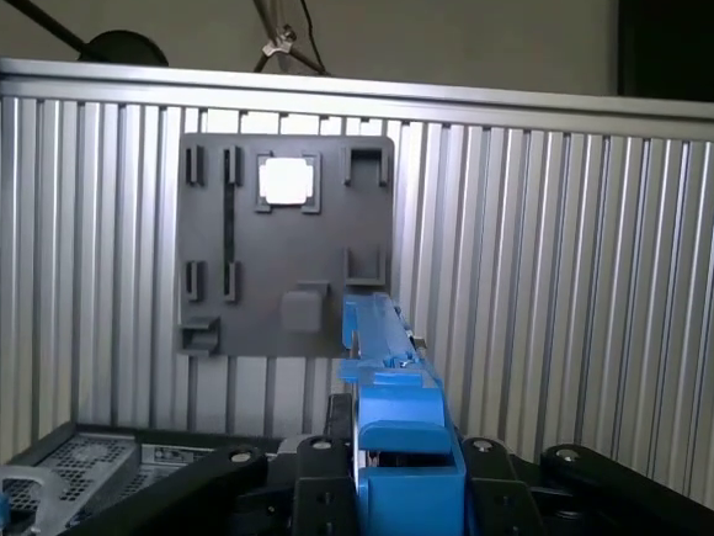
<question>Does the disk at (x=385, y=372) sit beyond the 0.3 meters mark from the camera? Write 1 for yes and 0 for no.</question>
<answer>0</answer>
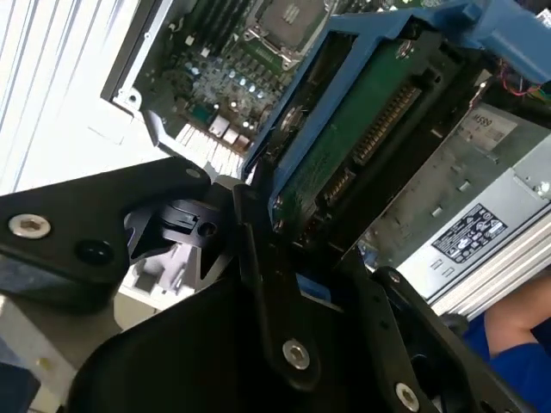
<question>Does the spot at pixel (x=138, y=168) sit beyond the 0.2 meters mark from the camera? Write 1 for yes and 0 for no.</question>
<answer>0</answer>
